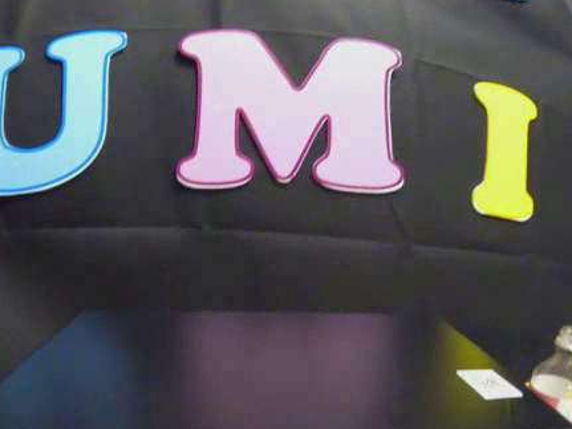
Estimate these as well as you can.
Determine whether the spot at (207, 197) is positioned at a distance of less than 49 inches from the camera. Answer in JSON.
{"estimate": true}
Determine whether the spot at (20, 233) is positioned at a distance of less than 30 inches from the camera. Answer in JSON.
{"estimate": true}
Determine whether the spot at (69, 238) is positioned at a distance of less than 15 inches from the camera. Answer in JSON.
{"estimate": false}
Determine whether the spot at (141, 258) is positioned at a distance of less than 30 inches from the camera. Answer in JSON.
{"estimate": true}
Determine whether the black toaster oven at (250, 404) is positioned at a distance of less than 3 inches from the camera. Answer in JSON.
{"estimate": false}
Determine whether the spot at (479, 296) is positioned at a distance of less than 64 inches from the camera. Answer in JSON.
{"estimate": true}
